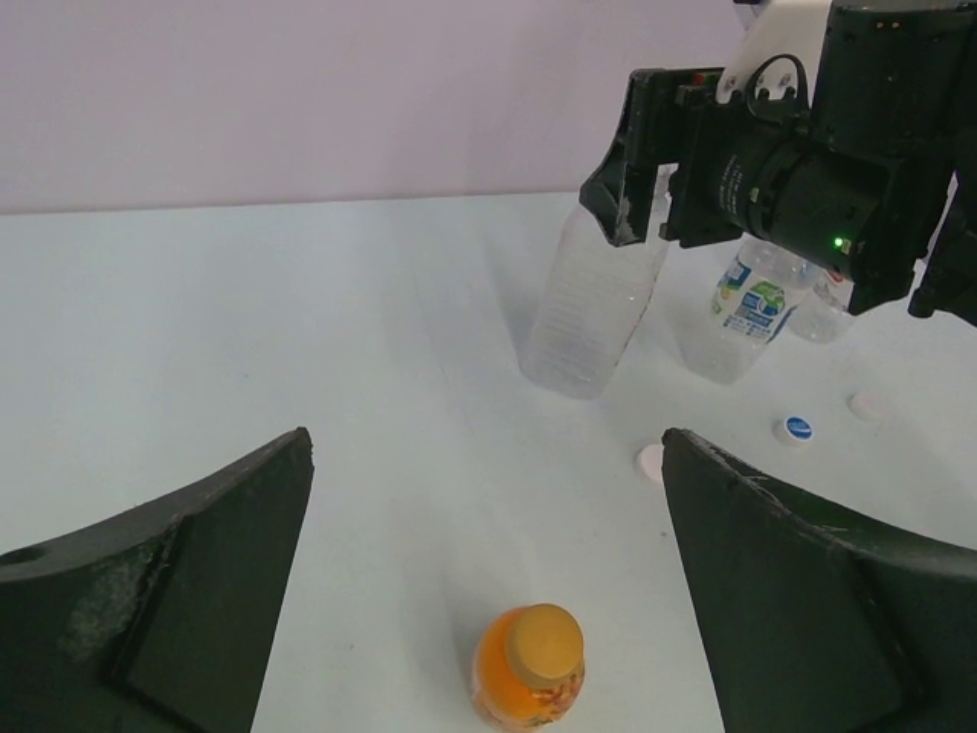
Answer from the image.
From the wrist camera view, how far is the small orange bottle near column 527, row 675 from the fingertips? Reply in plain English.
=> Distance from the fingertips to the small orange bottle near column 527, row 675: 0.215 m.
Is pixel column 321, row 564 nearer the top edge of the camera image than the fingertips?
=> No.
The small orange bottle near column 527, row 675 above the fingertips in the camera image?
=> No.
